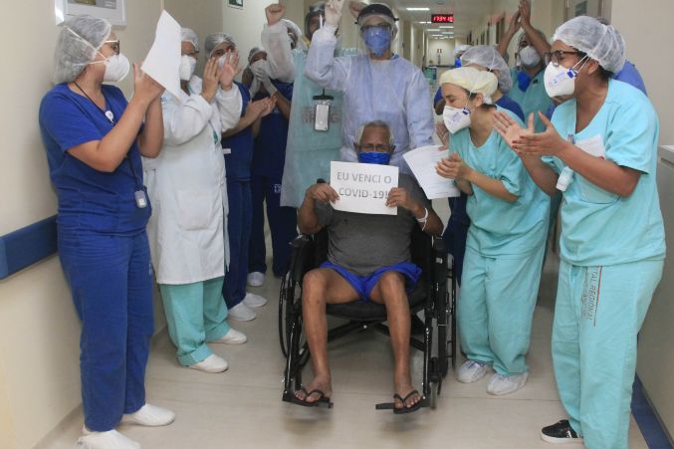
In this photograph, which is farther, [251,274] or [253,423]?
[251,274]

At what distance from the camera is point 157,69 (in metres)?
2.03

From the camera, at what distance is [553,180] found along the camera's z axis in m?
2.18

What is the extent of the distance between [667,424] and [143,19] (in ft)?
8.57

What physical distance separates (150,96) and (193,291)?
1016mm

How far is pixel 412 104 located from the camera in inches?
117

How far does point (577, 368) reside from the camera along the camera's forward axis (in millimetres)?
2193

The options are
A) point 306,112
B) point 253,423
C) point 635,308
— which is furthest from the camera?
point 306,112

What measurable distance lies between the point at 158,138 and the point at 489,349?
63.2 inches

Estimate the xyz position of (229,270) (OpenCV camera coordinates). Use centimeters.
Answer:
(-55, 23, 334)

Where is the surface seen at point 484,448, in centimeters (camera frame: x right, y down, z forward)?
(52, 78, 229)

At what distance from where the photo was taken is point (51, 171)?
6.89 ft

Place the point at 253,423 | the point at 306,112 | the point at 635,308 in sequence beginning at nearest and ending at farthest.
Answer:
the point at 635,308 < the point at 253,423 < the point at 306,112

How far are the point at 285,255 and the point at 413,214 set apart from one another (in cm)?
160

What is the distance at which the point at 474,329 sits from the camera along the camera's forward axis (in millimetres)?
2739

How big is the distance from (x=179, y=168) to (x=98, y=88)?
0.60 m

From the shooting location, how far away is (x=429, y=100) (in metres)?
2.96

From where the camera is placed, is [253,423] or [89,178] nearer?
[89,178]

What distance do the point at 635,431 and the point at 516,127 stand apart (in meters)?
1.25

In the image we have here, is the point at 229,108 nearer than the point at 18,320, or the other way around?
the point at 18,320

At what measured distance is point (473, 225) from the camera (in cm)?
266

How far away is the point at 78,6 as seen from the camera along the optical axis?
231cm

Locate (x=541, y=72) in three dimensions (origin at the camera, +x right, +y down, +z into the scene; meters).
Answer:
(1.18, -0.88, 3.76)
